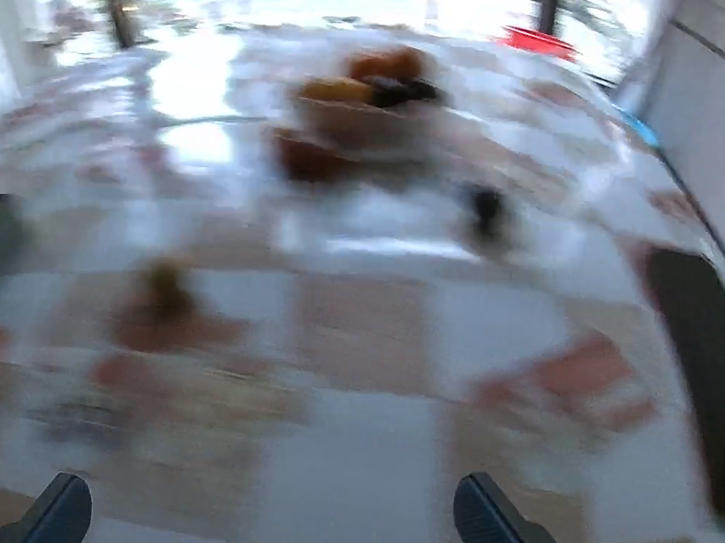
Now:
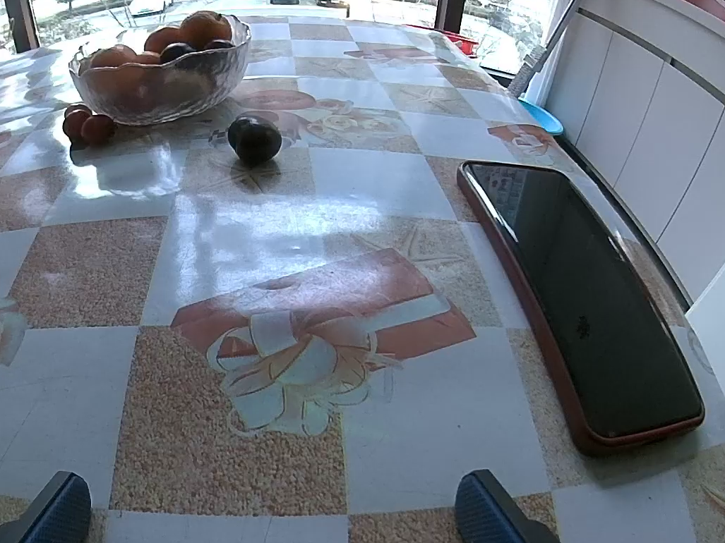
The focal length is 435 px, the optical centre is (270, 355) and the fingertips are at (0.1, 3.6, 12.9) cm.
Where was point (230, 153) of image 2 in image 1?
[455, 211]
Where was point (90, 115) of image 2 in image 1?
[316, 148]
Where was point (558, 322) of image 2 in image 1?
[710, 405]
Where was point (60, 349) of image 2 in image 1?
[364, 413]
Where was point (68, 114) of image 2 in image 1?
[288, 143]
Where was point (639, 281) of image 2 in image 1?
out of view
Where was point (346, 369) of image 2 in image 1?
[587, 441]
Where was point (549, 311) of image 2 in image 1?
[705, 395]
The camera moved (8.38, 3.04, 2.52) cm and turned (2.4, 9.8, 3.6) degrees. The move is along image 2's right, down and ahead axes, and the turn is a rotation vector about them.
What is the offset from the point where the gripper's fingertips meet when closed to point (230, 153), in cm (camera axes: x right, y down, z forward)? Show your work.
In image 1: (455, 211)
Lens distortion: too large to triangulate
Estimated depth ≈ 21.6 cm
Right of the camera ≈ -2.1 cm
Down from the camera ≈ -10.9 cm
Offset = (right, down, depth) - fingertips = (-2.1, -10.9, 21.6) - (0.1, 3.6, 12.9) = (-2.2, -14.5, 8.7) cm
Between the fingers? no
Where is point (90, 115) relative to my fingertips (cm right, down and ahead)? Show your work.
In image 1: (316, 148)
Lens distortion: too large to triangulate
Estimated depth ≈ 23.1 cm
Right of the camera ≈ -11.6 cm
Down from the camera ≈ -15.4 cm
Offset = (right, down, depth) - fingertips = (-11.6, -15.4, 23.1) - (0.1, 3.6, 12.9) = (-11.7, -19.0, 10.2) cm
Between the fingers? no
